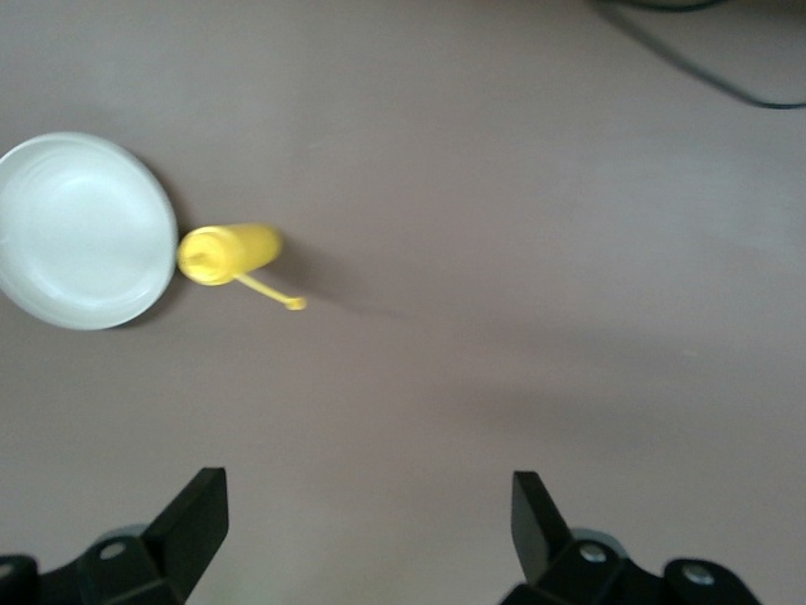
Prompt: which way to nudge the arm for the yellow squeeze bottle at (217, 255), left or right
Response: Left, judging by the image.

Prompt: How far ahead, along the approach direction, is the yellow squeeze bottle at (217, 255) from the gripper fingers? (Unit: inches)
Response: Estimated 9.0 in.

